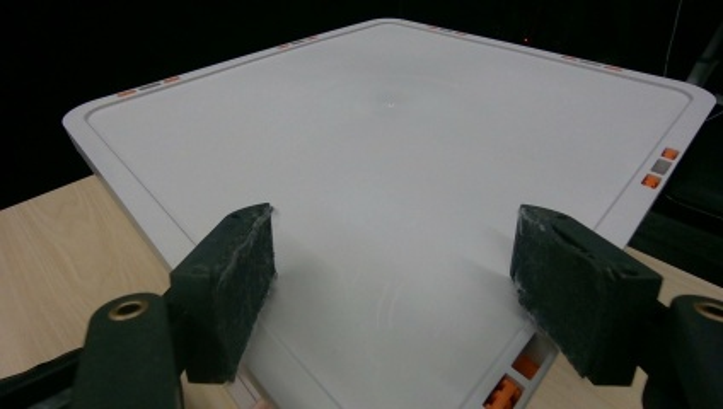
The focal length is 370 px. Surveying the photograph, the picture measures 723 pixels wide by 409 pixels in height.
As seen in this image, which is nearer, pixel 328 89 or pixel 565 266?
pixel 565 266

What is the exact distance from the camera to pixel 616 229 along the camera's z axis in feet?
0.363

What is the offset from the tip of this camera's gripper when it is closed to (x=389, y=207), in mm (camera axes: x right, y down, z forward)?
(2, -5, 25)

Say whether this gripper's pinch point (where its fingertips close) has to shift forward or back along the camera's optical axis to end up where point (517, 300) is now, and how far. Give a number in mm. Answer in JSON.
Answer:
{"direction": "back", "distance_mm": 19}

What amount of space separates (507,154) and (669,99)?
11.9 centimetres

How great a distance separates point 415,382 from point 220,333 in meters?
0.041

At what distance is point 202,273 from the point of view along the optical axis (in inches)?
2.53

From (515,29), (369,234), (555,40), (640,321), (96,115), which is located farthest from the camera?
(515,29)

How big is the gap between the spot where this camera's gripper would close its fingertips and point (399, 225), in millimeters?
14

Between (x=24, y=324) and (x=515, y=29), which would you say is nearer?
(x=24, y=324)

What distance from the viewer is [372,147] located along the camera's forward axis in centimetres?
17.9

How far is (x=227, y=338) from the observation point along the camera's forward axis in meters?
0.068

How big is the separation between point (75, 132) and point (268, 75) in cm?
11.4

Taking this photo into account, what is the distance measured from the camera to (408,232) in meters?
0.121

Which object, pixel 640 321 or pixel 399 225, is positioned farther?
pixel 399 225

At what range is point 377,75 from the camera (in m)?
0.247

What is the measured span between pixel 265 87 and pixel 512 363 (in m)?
0.205

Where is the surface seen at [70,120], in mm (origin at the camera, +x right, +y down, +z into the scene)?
(-147, -43, 187)

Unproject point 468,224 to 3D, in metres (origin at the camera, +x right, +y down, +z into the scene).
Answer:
(0.036, 0.007, 0.125)

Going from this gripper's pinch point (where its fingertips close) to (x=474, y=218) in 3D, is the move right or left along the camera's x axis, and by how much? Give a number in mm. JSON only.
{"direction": "right", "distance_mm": 31}

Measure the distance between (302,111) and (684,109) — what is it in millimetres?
207

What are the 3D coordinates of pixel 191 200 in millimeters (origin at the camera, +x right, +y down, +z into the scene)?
(-63, -1, 138)

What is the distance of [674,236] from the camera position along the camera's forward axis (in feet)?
2.875

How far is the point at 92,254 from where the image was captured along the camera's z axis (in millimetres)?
347

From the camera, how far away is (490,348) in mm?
84

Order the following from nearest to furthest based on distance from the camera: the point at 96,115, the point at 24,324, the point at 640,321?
the point at 640,321 < the point at 96,115 < the point at 24,324

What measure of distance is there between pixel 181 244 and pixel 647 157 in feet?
0.627
